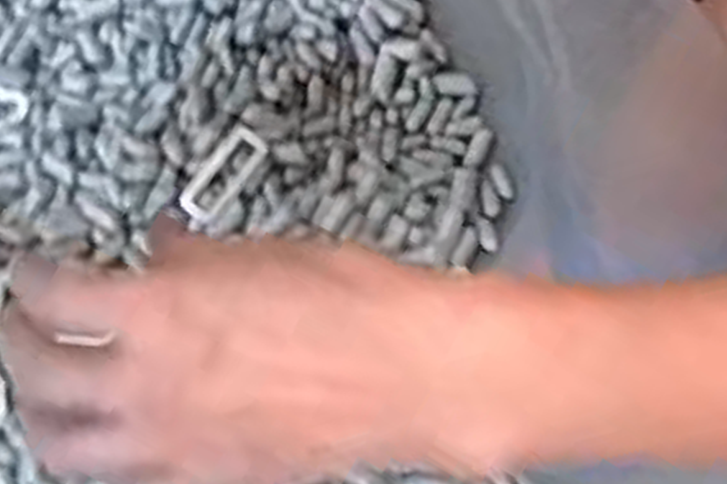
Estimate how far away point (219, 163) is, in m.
0.44
